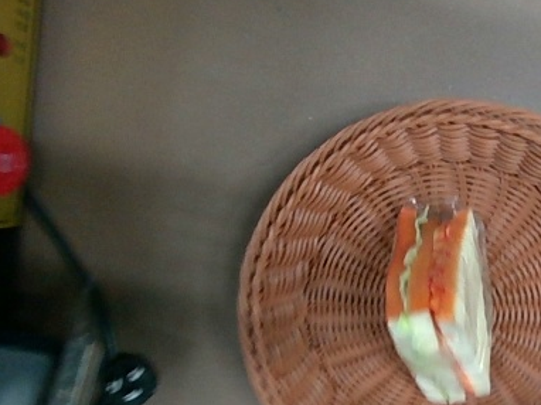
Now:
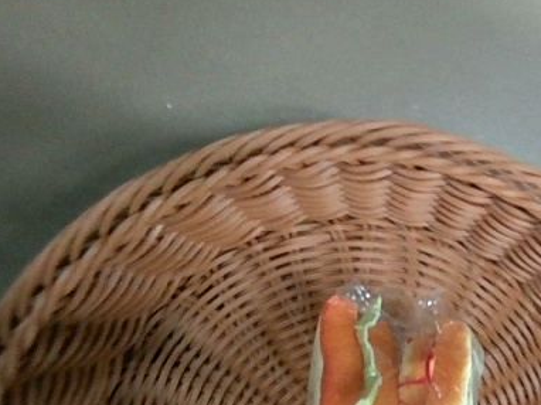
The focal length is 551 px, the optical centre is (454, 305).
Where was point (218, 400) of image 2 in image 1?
[362, 284]
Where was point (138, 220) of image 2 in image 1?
[310, 179]
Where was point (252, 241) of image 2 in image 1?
[367, 187]
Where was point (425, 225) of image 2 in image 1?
[466, 159]
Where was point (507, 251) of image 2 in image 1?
[521, 166]
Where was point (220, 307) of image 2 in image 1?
[355, 229]
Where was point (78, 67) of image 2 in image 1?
[261, 107]
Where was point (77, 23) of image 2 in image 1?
[258, 83]
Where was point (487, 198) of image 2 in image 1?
[496, 133]
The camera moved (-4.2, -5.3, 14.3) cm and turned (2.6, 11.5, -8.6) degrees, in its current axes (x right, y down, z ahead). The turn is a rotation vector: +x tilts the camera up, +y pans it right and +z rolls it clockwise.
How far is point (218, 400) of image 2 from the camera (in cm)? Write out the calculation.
Match in image 1: (362, 284)
Lens distortion: small
Corrected for the turn = (362, 284) rotated by (-2.6, -11.5, 8.6) degrees = (246, 286)
Disparity in y = 286 - 400 = -114 px
Pixels from centre = 286 - 305 = -19 px
Depth = (focal length * move down - pixels from centre * move ahead) / disparity = (551 * (-5.3) - (-19) * 14.3) / (-114) = (-2920.3 - (-271.7)) / (-114) = -2648.6 / (-114) = 23.2 cm
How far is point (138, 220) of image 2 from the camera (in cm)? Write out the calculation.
Match in image 1: (310, 179)
Lens distortion: small
Corrected for the turn = (310, 179) rotated by (-2.6, -11.5, 8.6) degrees = (207, 167)
Disparity in x = 207 - 138 = 69 px
Pixels from centre = 207 - 454 = -247 px
Depth = (focal length * move right - pixels from centre * move ahead) / disparity = (551 * (-4.2) - (-247) * 14.3) / 69 = (-2314.2 - (-3532.1)) / 69 = 1217.9 / 69 = 17.7 cm
